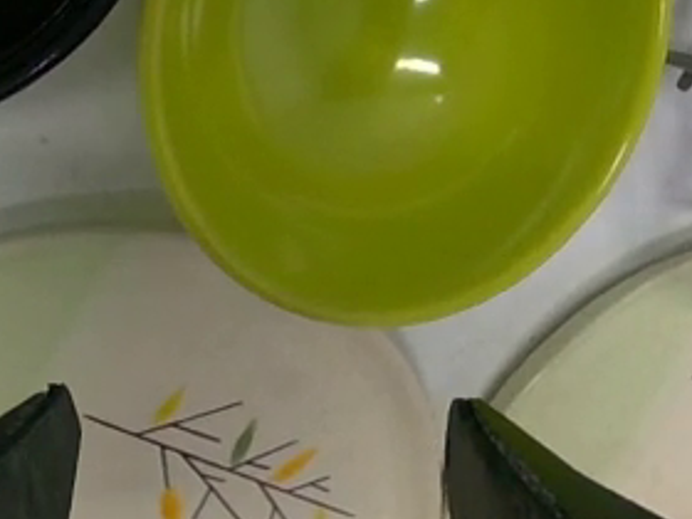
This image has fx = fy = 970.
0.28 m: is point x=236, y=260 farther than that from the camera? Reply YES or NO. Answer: NO
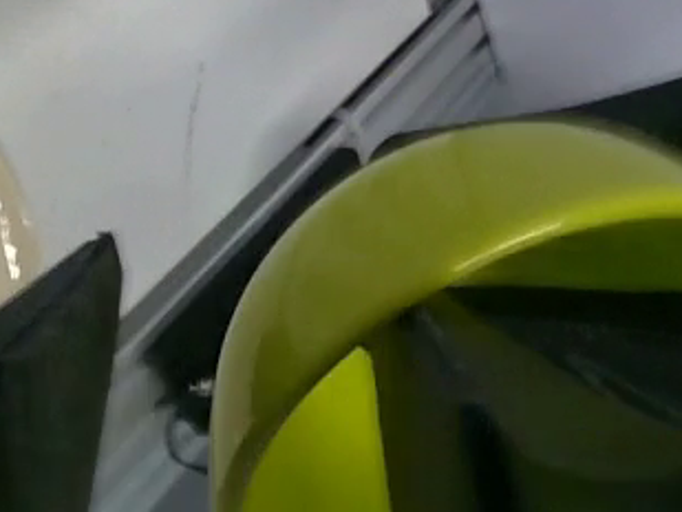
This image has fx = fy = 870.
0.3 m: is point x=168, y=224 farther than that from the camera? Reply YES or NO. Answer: YES
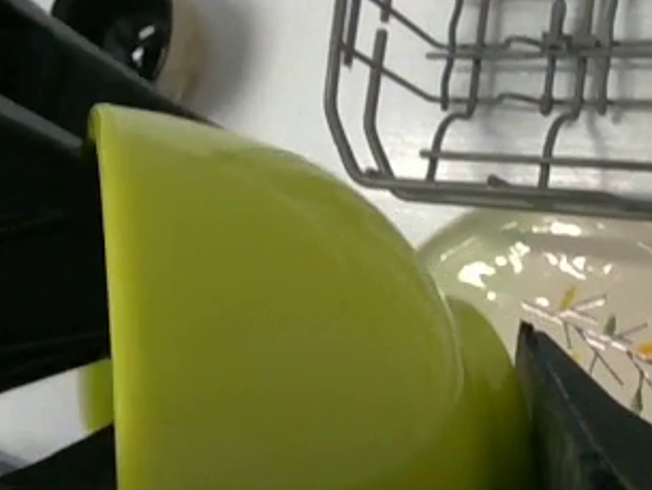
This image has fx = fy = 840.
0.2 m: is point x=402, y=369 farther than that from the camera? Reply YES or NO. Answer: NO
